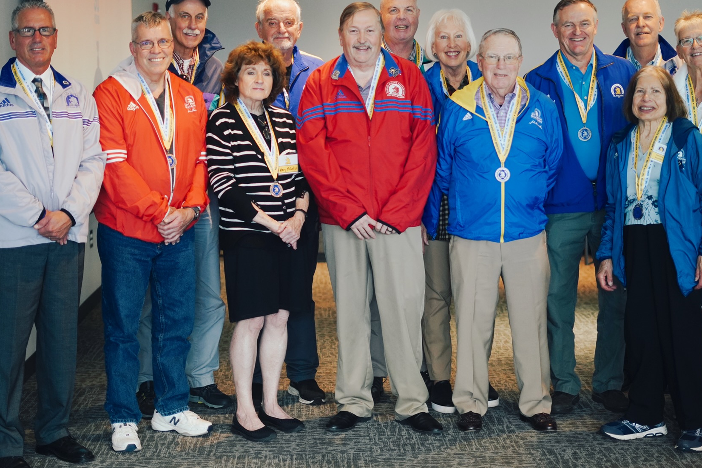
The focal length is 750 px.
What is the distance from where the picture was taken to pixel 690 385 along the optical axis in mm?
3067

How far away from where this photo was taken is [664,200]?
2.99m

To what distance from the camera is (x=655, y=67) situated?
3.09 meters

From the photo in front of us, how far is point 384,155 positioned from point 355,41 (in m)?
0.50

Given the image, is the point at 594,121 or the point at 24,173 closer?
the point at 24,173

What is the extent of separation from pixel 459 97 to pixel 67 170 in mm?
1624

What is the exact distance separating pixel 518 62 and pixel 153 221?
166 centimetres

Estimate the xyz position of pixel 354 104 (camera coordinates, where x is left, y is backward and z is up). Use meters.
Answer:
(-0.01, -3.16, 0.55)

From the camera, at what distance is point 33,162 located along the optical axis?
2.82 meters

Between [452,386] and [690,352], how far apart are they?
1.27 meters

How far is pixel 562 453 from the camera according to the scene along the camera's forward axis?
122 inches

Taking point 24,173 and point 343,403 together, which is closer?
point 24,173

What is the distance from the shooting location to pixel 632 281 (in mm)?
3129

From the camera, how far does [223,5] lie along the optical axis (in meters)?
10.1

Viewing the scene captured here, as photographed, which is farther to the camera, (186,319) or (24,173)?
(186,319)

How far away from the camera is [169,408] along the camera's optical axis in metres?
3.33

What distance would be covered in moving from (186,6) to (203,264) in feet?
4.01

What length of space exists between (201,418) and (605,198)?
211 cm

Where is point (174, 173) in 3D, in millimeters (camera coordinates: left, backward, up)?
(738, -3131, 253)

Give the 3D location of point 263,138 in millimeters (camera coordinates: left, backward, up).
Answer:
(368, -3161, 402)

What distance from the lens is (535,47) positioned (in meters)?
10.4
